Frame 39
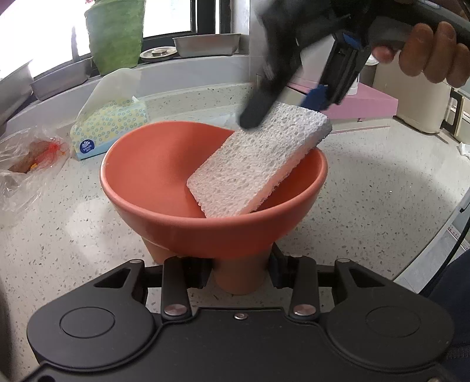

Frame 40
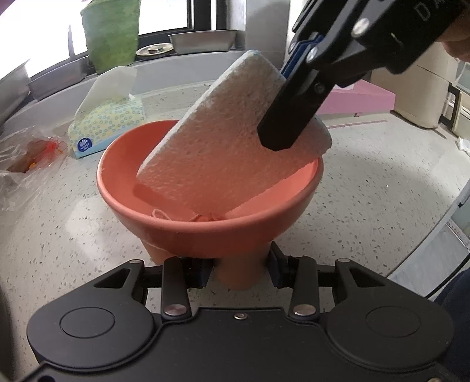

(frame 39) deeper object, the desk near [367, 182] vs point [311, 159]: The desk near [367, 182]
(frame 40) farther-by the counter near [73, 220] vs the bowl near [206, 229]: 10.7 centimeters
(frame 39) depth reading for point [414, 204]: 21.0 centimeters
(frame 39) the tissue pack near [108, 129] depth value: 27.3 centimeters
